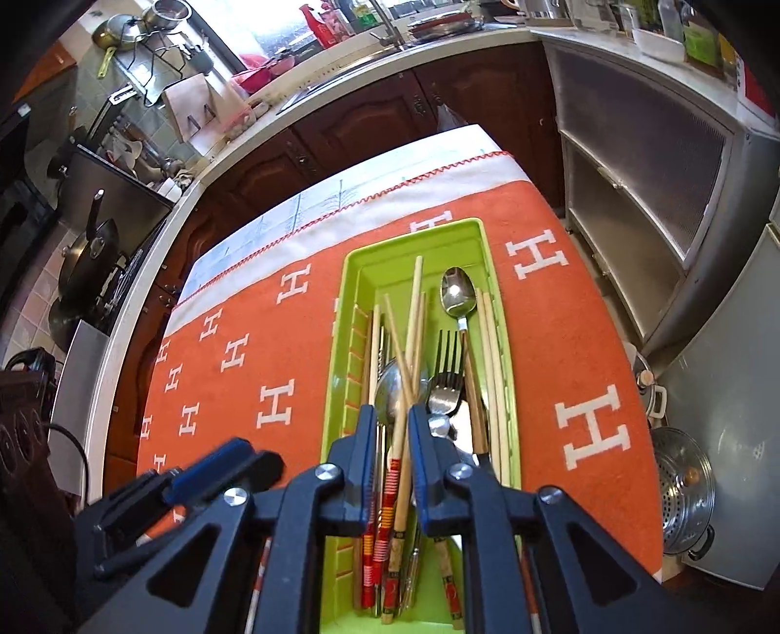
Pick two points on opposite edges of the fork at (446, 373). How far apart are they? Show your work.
Actual size ~ 2.1 cm
Endpoints: (433, 371), (463, 376)
Size in the image = sqrt((463 - 433)**2 + (376 - 371)**2) = 30 px
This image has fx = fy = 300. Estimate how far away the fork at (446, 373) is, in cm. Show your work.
Distance = focal length * actual size / size in the image = 300 * 2.1 / 30 = 21.0 cm
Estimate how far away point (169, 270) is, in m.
0.59
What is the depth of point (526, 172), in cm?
80.0
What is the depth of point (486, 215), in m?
0.27
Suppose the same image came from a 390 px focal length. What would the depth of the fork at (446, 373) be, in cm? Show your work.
Distance = focal length * actual size / size in the image = 390 * 2.1 / 30 = 27.3 cm
